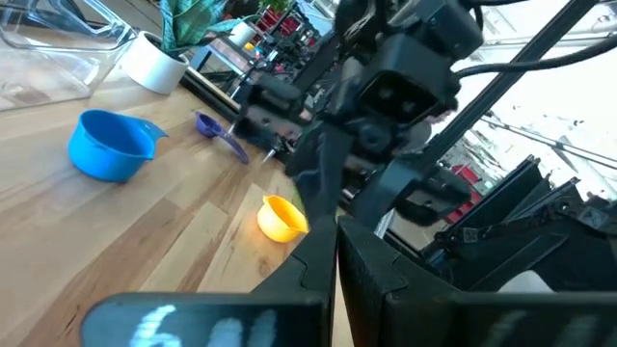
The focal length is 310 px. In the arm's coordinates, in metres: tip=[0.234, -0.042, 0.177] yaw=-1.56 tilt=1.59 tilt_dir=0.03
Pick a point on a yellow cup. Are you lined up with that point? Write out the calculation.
Yellow cup: at (281, 221)
Spot straight below the gripper: below the image
Gap right in the image ≈ 0.055 m
Gap up in the image ≈ 0.310 m
Image right, in the arm's axes = (cos(yaw), sin(yaw)) = (cos(-1.56), sin(-1.56)) = (0.011, -1.000)
Image up, in the arm's axes = (-sin(yaw), cos(yaw)) = (1.000, 0.011)
Move = gap right * image right + gap up * image up = 0.055 * (0.011, -1.000) + 0.310 * (1.000, 0.011) = (0.311, -0.052) m
Goal = tip + move = (0.234, -0.042) + (0.311, -0.052) = (0.545, -0.094) m
Distance to move = sqrt(0.311^2 + (-0.052)^2) = 0.315 m
Lined up (within 0.02 m)? 0.315 >= 0.02, so no
